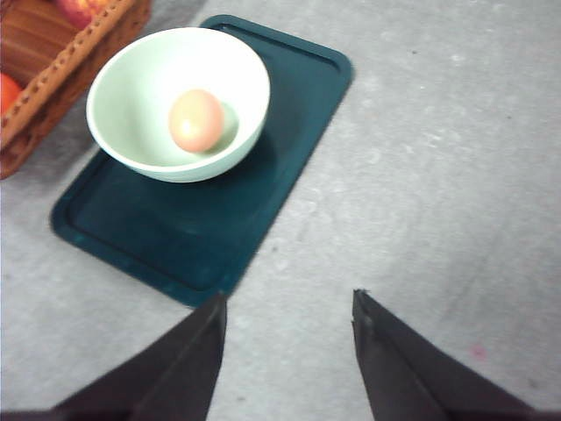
- Dragging the egg @ [195, 123] to the right in the image: toward the centre or away from the centre?
- Toward the centre.
- For the sentence 'the bowl @ [135, 89] is ___ than the egg @ [195, 123]', which word would give a wrong statement, bigger or smaller?
- Smaller.
- When resizing the outline of the egg @ [195, 123] to match the bowl @ [135, 89], would a scale factor above 1 be an error?
- No.
